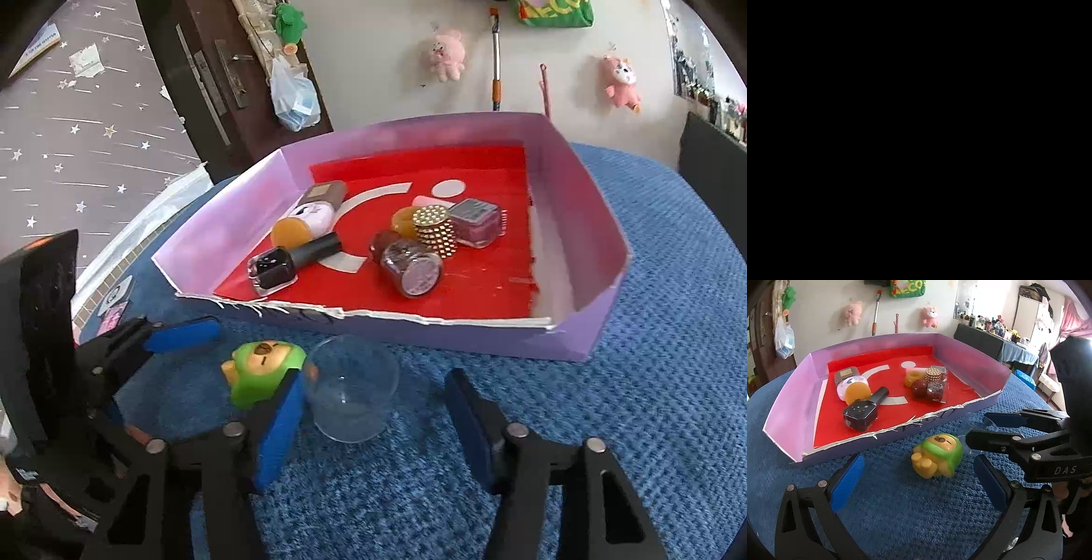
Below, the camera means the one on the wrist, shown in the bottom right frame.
range the cluttered counter at pixel x=995, y=338 to the dark nail polish bottle at pixel x=861, y=414 - 1.300 m.
the point at x=828, y=324 / the point at x=814, y=397 distance - 1.173 m.
the point at x=989, y=332/the cluttered counter at pixel x=995, y=338 closer to camera - The cluttered counter at pixel x=995, y=338.
depth of the point at x=828, y=324 - 0.764 m.
range the point at x=833, y=318 to the point at x=932, y=327 - 1.031 m.
range to the dark nail polish bottle at pixel x=861, y=414 - 0.136 m.
